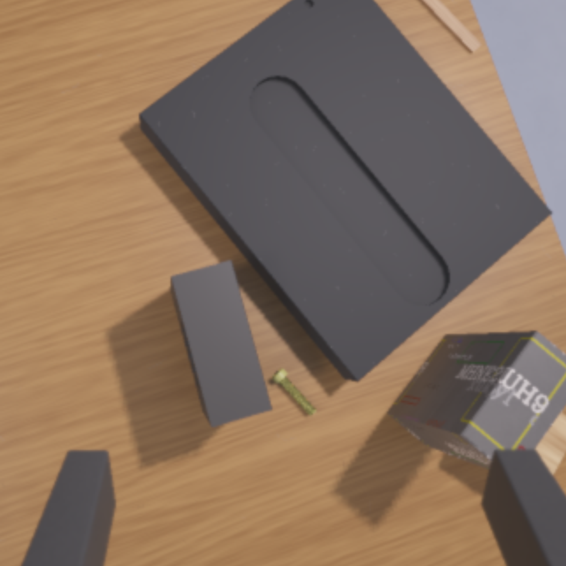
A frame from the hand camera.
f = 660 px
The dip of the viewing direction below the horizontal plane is 78°.
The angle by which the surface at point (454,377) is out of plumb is 0°.
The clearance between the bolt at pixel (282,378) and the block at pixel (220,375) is 0.6 in.
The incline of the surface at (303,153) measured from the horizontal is 0°.
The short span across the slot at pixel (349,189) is 1.4 in.
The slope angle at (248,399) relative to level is 0°.
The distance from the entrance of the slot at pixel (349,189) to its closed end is 0.2 in.
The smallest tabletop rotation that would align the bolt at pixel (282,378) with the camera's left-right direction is 47°.
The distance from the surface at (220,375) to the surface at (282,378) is 3.3 in.
